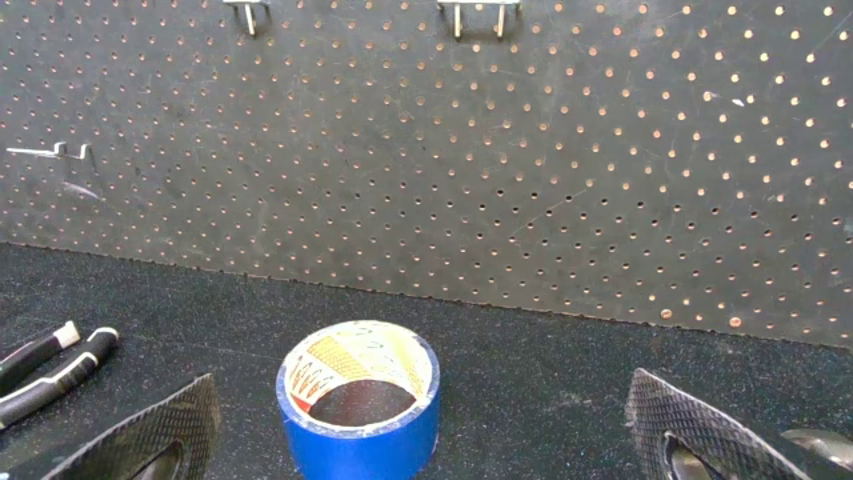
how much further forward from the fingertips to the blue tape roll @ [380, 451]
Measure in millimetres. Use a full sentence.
To be level with the blue tape roll @ [380, 451], the gripper must still advance 73 mm.

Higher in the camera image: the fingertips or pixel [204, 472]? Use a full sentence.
The fingertips are higher in the camera image.

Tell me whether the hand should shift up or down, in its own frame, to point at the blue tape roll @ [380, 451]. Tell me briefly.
It's down.

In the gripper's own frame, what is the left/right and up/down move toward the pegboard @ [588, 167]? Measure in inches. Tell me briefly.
You'd move 4.5 in right and 1.1 in down.

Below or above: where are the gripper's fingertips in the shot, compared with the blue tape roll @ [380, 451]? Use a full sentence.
In the shot, the gripper's fingertips are above the blue tape roll @ [380, 451].

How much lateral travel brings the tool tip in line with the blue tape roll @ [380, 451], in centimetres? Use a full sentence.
The lateral shift required before the jaws line up with the blue tape roll @ [380, 451] is 2.4 cm left.

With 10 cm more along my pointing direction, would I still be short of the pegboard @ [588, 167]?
yes

